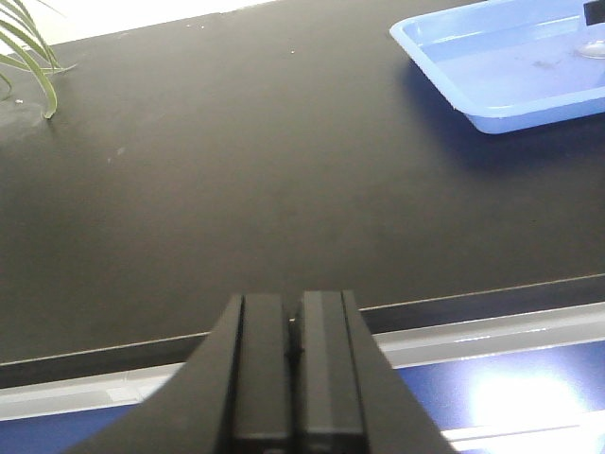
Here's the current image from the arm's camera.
Compute the depth of point x=159, y=175 in camera coordinates.
=> 420 millimeters.
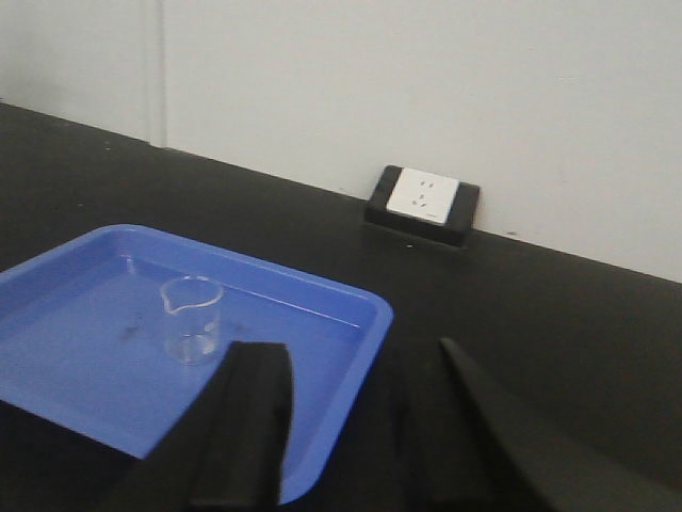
Compute the depth of point x=615, y=175 in camera coordinates.
=> 701 millimeters.
